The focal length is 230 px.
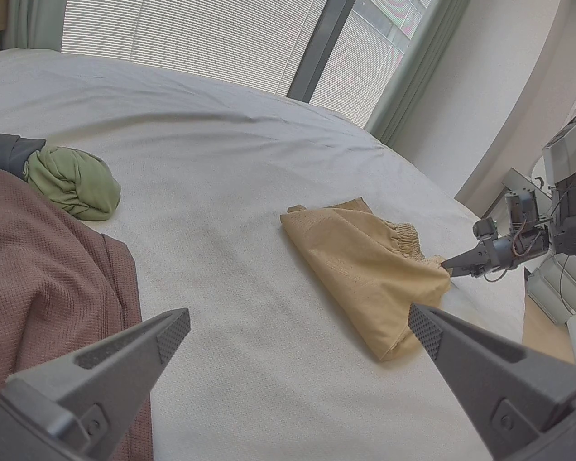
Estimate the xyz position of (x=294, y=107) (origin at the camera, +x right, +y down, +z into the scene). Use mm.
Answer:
(31, -624, 1086)

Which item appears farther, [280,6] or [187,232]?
[280,6]

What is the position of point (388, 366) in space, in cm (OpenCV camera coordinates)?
(11.3, 16.0, 24.3)

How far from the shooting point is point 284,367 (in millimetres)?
209

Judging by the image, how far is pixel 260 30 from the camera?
1.001 metres

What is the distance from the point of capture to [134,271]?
208 mm

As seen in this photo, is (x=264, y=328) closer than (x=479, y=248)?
Yes

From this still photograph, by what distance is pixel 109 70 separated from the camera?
553mm

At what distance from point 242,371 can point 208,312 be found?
0.209 feet

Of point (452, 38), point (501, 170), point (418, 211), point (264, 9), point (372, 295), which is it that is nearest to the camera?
point (372, 295)

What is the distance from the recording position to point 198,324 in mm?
208

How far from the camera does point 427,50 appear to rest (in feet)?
4.410

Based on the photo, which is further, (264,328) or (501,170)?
(501,170)

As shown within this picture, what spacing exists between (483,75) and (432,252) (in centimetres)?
194.2

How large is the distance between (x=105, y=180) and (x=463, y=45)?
2484 millimetres

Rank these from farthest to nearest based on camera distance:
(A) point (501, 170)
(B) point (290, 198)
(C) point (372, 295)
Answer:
(A) point (501, 170), (B) point (290, 198), (C) point (372, 295)

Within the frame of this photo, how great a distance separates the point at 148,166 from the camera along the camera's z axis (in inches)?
12.73

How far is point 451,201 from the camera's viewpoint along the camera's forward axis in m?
0.901

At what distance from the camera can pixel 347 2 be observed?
0.943m

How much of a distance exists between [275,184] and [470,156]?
1.920 meters

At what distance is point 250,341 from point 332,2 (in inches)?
66.48

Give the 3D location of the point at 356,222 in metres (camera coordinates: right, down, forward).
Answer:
(0.110, -0.012, 0.373)

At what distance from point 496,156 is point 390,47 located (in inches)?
58.16
